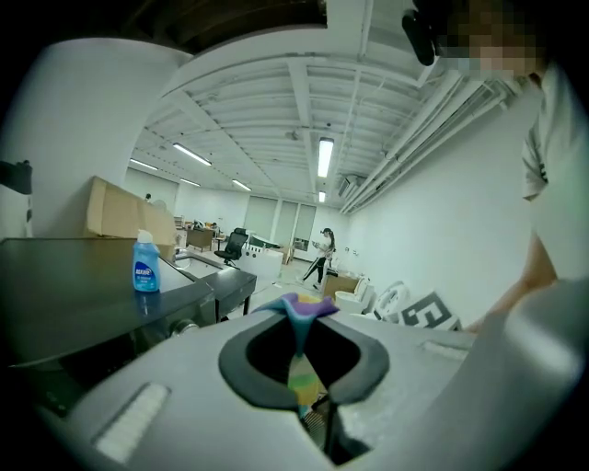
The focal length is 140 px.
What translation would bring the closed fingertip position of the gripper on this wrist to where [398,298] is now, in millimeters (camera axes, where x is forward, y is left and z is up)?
(1092, -1082, -605)

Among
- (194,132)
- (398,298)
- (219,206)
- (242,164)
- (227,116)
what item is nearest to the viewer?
(398,298)

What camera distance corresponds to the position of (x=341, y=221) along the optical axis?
468.9 cm

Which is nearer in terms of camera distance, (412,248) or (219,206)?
(412,248)

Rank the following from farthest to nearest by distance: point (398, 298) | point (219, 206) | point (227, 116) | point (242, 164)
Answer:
point (219, 206), point (242, 164), point (227, 116), point (398, 298)

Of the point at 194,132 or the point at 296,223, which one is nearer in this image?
the point at 194,132

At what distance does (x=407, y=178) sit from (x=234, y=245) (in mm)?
3588

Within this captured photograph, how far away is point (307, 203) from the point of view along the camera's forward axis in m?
4.75

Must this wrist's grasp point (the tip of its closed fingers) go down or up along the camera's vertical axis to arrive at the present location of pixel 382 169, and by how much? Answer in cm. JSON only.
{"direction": "up", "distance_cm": 111.5}

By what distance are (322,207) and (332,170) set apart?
1992 millimetres

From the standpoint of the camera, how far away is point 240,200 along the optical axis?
15.240 feet

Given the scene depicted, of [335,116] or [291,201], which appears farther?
[291,201]

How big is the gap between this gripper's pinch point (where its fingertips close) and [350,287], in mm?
2568

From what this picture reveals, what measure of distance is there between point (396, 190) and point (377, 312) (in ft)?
6.25

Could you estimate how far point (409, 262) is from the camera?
52.51 inches

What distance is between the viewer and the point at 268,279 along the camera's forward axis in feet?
10.21

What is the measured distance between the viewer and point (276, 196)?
4760mm

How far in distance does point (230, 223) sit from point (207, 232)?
104.6 centimetres

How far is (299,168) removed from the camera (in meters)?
3.12

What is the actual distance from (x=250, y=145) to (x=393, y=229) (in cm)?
304.0

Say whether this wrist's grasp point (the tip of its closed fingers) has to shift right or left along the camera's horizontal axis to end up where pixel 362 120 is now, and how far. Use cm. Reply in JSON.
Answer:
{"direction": "right", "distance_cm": 81.3}

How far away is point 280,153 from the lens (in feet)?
8.53

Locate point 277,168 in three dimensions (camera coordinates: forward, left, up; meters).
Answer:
(3.367, 0.467, 1.772)

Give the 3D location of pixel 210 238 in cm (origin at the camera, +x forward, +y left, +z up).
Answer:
(383.6, 259.8, -6.0)

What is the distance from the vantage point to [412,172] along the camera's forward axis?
1.48 metres

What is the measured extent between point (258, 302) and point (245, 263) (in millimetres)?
1395

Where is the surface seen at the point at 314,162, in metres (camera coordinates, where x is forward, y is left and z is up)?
(2.486, -0.366, 1.450)
